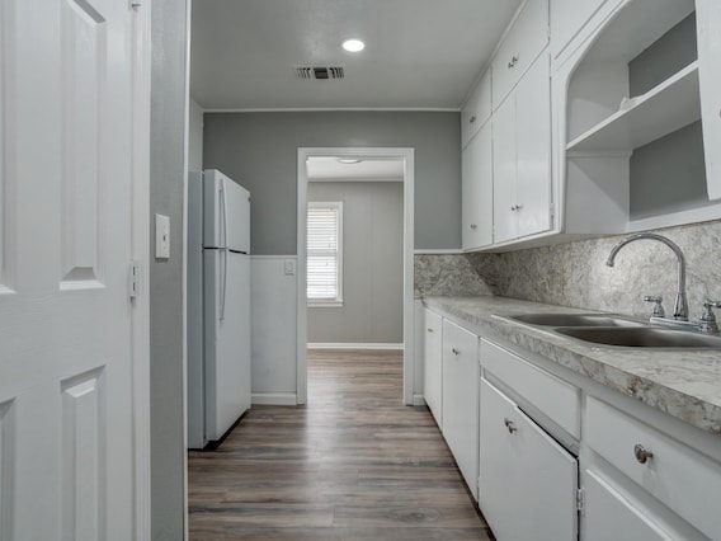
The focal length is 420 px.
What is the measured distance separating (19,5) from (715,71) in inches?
53.6

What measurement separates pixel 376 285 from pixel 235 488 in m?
3.98

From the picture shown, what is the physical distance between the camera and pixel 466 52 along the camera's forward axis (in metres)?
2.61

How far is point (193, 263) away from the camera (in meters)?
2.55

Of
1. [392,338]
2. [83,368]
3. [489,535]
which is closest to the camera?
[83,368]

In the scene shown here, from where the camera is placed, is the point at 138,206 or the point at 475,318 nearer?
the point at 138,206

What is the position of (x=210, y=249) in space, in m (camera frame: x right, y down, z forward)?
(-0.92, -0.13, 2.59)

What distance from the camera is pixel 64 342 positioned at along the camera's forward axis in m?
0.83

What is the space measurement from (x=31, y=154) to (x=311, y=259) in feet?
17.2

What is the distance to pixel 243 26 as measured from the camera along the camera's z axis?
7.59ft

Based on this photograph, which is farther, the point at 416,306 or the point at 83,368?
the point at 416,306

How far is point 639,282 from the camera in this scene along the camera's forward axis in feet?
5.68

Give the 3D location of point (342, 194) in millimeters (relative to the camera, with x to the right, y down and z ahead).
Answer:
(-259, -1057, 5920)

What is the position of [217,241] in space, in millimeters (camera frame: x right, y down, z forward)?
(-878, -175, 2592)

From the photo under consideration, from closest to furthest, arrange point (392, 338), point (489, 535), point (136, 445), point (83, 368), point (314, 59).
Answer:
point (83, 368) < point (136, 445) < point (489, 535) < point (314, 59) < point (392, 338)

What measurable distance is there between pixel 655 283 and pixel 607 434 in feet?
3.34

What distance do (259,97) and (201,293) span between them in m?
1.63

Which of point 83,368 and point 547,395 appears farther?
point 547,395

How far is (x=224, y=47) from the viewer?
8.28ft

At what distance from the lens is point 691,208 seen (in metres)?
1.45

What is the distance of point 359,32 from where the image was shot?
93.6 inches

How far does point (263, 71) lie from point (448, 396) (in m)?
2.40

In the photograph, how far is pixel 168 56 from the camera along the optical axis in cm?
127
